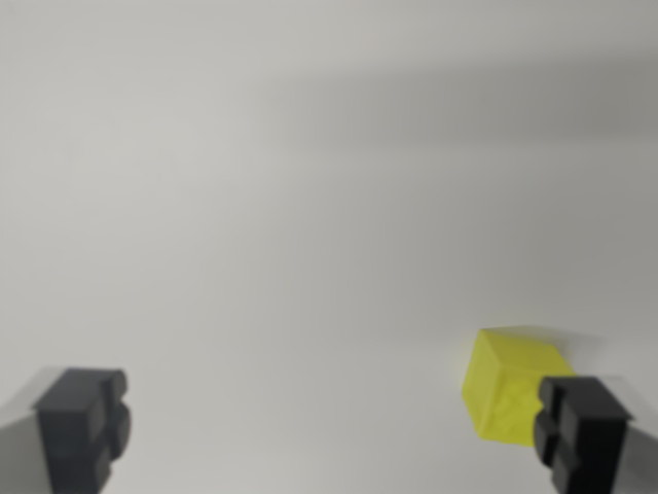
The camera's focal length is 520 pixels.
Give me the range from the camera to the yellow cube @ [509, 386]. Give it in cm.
33 cm
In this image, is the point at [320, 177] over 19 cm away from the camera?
yes
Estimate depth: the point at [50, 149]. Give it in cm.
35 cm
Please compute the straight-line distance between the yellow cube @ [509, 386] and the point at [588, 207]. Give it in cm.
13 cm
